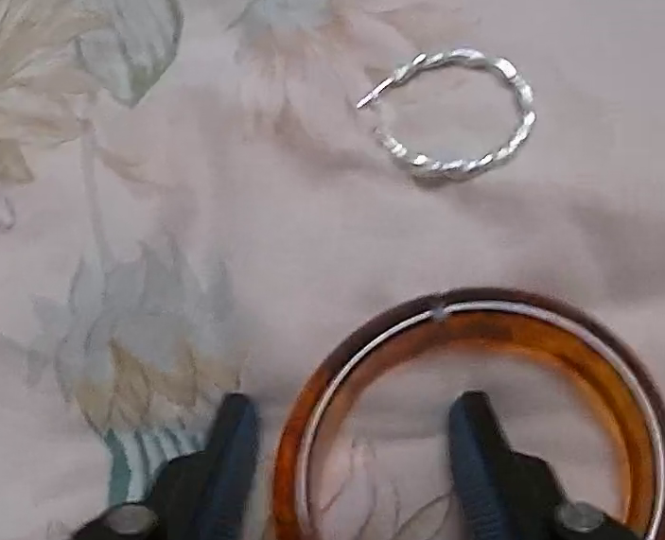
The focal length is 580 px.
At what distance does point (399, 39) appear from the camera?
0.146 metres

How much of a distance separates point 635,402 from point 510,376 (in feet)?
0.078

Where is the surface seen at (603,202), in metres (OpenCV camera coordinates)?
(0.058, -0.014, 0.115)

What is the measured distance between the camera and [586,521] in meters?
0.071

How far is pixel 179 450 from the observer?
0.324ft

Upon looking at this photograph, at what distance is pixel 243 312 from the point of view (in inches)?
4.39

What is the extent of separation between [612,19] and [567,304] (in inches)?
3.83

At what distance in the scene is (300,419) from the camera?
0.320 ft

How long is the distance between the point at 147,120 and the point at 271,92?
33 mm

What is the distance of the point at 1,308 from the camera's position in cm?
11.7

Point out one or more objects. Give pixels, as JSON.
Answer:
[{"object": "amber bangle", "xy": [633, 430]}]

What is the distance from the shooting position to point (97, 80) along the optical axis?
151mm

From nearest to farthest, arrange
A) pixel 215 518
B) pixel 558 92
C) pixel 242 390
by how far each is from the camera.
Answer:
pixel 215 518 < pixel 242 390 < pixel 558 92

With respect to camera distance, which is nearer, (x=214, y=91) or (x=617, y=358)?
(x=617, y=358)

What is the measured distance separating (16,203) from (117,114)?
0.116 ft

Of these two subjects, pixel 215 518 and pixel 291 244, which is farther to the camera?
pixel 291 244

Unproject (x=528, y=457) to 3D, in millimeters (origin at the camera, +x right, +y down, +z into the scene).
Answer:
(31, 30, 85)

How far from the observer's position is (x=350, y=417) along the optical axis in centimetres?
9.9
